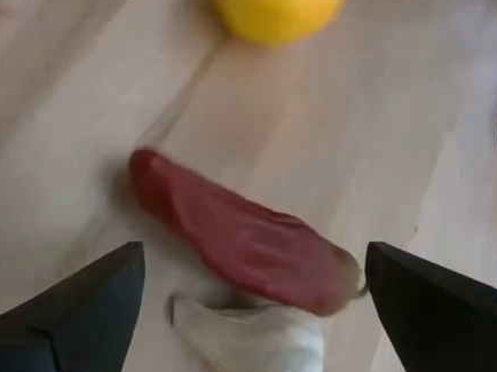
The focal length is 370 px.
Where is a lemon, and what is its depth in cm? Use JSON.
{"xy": [277, 2], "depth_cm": 15.2}
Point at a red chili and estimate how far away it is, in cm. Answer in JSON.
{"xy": [241, 243], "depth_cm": 14.6}
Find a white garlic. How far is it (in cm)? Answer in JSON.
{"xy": [251, 340], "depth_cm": 14.7}
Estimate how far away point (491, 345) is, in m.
0.061
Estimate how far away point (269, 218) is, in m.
0.157
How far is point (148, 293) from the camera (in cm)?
15.6
